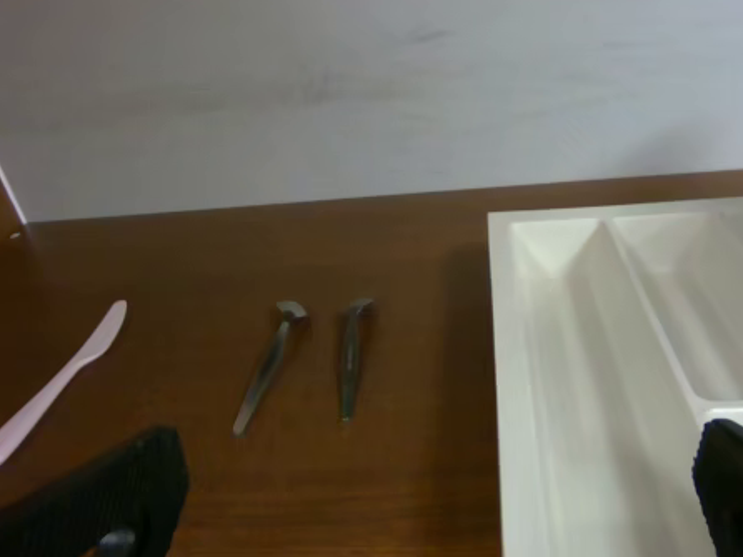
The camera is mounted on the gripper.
If a crop mistakenly cut the long shiny metal handle at (260, 384) out of the photo, which half was removed, left or right?
left

If the gripper and the long shiny metal handle at (260, 384) were listed in the camera's left-to-right order, would the long shiny metal handle at (260, 384) come last?
no

